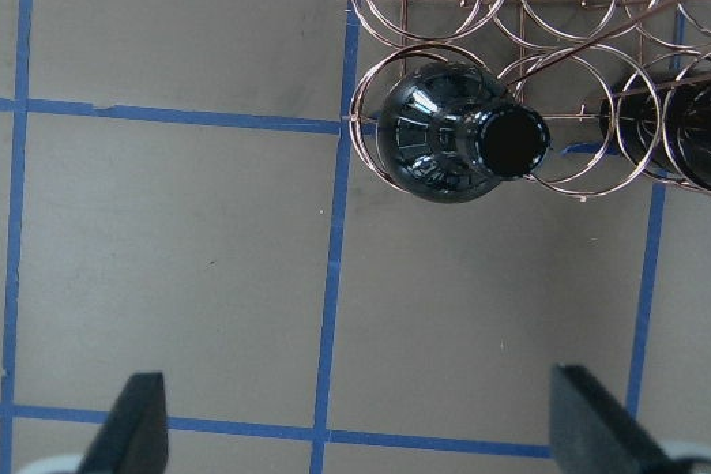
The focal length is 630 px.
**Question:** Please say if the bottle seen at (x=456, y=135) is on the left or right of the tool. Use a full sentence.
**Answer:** Relative to my fingers, the bottle seen at (x=456, y=135) is on my right.

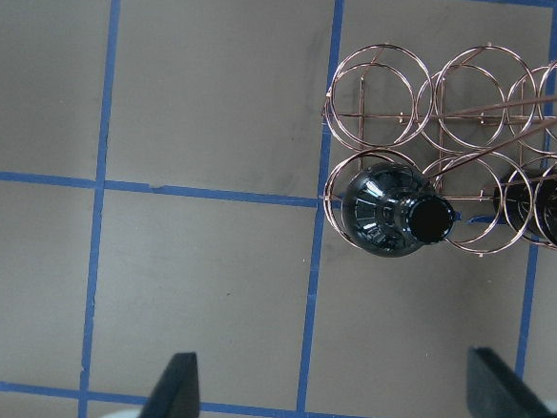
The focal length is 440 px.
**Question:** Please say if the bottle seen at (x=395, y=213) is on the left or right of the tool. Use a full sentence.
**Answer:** Relative to my fingers, the bottle seen at (x=395, y=213) is on my right.

